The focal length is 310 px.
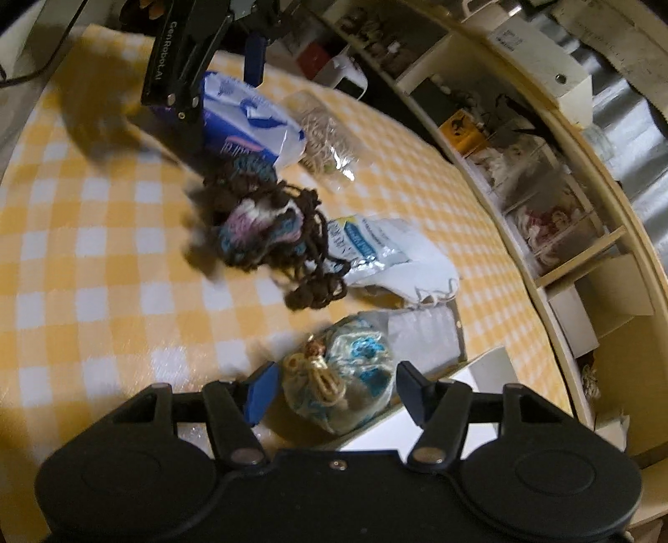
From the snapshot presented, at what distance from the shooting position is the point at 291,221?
0.183m

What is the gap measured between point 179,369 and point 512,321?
0.489m

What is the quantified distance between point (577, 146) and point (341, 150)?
54.9 cm

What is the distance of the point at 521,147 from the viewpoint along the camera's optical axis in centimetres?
63.4

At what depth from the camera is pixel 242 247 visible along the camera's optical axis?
0.175 metres

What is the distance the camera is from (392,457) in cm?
5.6

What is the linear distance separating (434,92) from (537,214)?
1.536ft

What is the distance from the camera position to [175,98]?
0.454 feet

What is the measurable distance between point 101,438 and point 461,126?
3.013 feet

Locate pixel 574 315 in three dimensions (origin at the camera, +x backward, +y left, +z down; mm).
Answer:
(-578, -549, 60)

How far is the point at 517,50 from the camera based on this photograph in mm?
472

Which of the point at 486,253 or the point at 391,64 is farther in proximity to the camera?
the point at 391,64

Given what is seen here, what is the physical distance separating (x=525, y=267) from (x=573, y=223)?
0.544 ft

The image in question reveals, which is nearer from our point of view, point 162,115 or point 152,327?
point 152,327

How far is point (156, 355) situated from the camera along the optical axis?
5.64 inches

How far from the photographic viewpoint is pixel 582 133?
469 mm

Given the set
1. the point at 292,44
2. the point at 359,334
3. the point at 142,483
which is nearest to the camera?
the point at 142,483

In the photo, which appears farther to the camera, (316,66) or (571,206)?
(316,66)

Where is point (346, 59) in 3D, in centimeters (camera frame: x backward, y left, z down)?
(-73.9, -1.7, -68.7)

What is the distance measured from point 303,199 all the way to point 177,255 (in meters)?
0.095

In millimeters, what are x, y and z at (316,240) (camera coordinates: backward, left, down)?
(-218, 17, -35)

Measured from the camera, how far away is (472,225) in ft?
1.752

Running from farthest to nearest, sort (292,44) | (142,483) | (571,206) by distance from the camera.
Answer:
(292,44)
(571,206)
(142,483)
